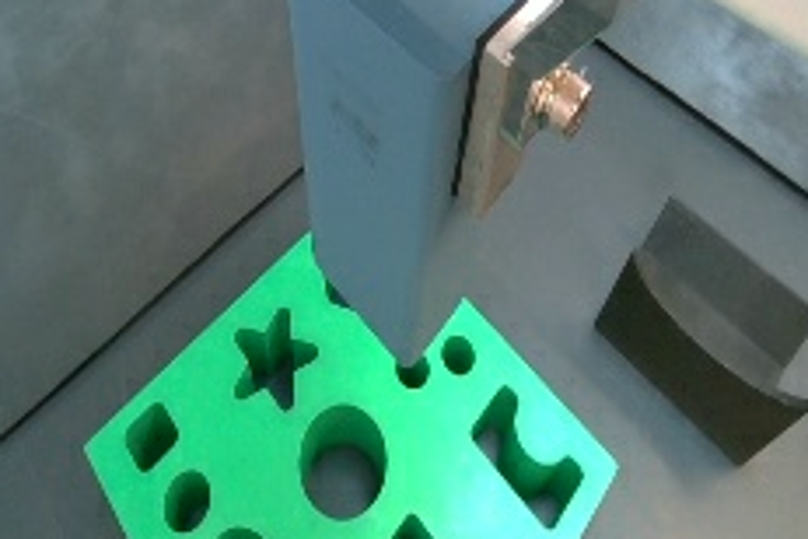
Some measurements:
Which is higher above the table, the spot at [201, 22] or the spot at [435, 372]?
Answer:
spot at [201, 22]
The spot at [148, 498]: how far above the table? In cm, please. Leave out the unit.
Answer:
5.1
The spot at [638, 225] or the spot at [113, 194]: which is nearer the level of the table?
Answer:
spot at [638, 225]
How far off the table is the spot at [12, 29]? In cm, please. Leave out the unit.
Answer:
16.0
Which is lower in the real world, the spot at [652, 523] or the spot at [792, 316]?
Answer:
spot at [652, 523]
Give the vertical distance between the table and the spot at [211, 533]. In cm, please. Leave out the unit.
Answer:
5.0
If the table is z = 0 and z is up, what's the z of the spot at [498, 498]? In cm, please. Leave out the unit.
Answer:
5.0
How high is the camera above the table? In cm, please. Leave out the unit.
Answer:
37.5
